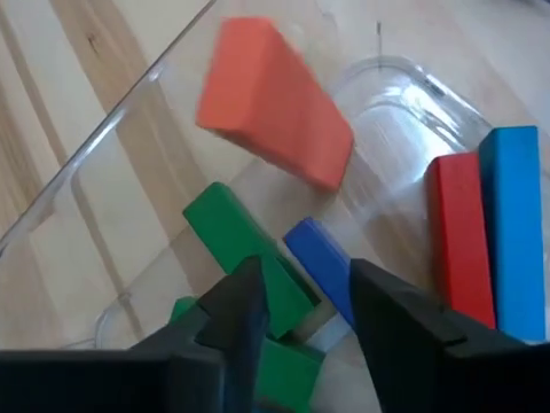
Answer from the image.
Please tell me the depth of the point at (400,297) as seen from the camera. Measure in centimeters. 7.7
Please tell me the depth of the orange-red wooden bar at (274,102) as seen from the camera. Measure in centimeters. 10.9
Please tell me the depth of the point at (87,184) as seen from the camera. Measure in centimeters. 21.8
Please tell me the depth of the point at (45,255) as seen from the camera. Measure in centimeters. 22.4
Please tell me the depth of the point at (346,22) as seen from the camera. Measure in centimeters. 17.9
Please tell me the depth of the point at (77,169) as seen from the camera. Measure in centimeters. 22.2
